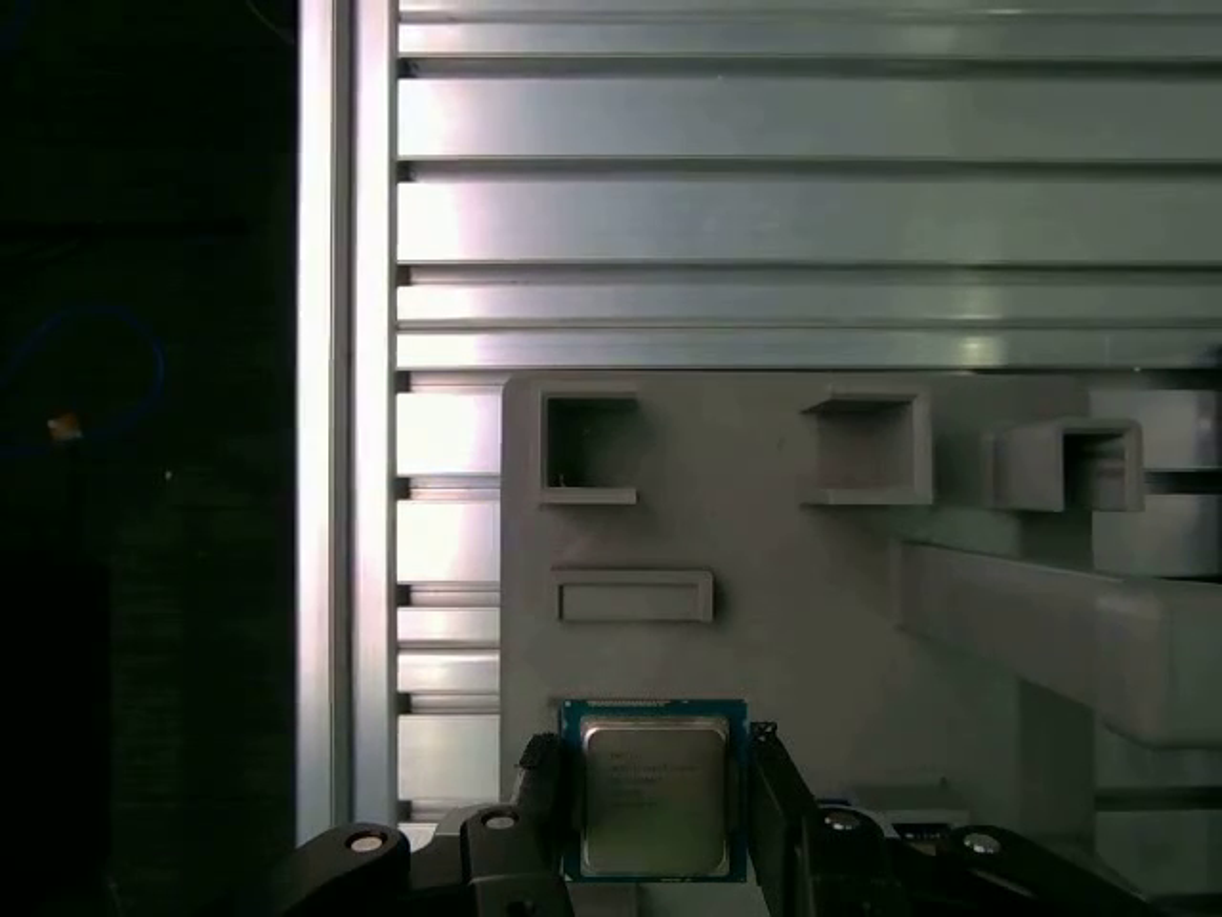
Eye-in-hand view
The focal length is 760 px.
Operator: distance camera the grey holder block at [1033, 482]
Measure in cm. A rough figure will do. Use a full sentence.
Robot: Along the camera's viewing axis, the grey holder block at [1033, 482] is 25 centimeters out.
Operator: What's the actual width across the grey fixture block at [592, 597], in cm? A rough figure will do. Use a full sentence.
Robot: Side to side, the width of the grey fixture block at [592, 597] is about 2 centimeters.
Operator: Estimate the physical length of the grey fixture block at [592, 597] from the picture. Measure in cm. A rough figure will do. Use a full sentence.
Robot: The true length of the grey fixture block at [592, 597], not its pixel size, is 6 centimeters.
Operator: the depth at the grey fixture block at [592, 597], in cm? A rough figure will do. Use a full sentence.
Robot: The camera is separated from the grey fixture block at [592, 597] by 27 centimeters.
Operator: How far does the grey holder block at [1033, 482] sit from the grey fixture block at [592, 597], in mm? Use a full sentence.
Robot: A string stretched from the grey fixture block at [592, 597] to the grey holder block at [1033, 482] would measure 153 millimeters.
